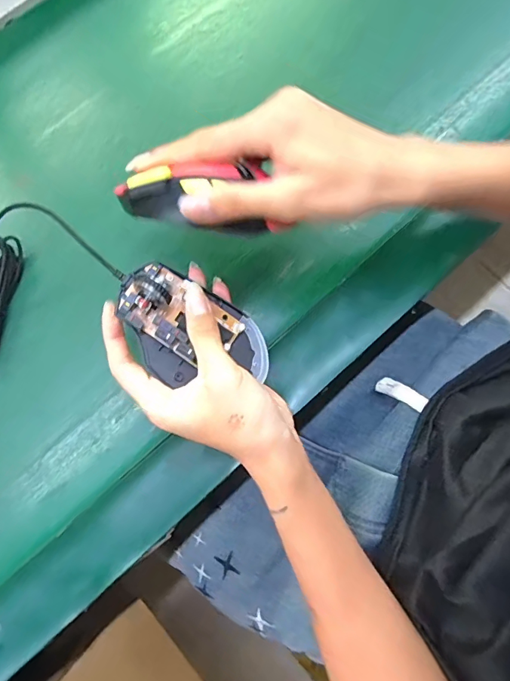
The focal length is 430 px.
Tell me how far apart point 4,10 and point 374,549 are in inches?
22.64

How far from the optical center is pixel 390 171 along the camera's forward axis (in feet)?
0.83

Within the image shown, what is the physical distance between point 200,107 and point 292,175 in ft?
0.97

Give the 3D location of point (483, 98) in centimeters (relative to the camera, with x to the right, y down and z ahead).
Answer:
(19.8, -21.5, 40.9)

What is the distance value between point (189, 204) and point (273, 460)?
0.16 meters

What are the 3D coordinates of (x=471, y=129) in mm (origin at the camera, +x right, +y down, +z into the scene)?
(185, -185, 402)

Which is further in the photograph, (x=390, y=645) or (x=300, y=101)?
(x=390, y=645)

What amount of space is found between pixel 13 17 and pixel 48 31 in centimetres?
3.2

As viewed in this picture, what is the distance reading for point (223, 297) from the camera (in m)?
0.31

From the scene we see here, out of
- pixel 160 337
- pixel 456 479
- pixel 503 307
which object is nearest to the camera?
pixel 160 337

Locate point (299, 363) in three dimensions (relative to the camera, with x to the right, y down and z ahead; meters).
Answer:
(0.031, 0.018, 0.338)

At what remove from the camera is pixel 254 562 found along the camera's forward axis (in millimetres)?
405

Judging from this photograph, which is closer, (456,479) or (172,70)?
(456,479)

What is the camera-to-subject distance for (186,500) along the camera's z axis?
312 millimetres

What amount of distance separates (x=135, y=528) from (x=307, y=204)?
0.25 metres

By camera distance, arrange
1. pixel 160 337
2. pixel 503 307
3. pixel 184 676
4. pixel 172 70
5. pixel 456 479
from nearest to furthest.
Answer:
pixel 160 337, pixel 456 479, pixel 172 70, pixel 184 676, pixel 503 307

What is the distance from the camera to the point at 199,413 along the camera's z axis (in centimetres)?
26.3

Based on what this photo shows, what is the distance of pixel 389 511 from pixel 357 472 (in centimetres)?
3.5

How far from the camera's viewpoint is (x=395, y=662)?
0.950 ft

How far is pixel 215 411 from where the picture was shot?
10.33 inches

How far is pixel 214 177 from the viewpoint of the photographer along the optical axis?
255mm

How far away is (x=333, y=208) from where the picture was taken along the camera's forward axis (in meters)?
0.26

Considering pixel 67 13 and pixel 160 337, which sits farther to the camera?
pixel 67 13
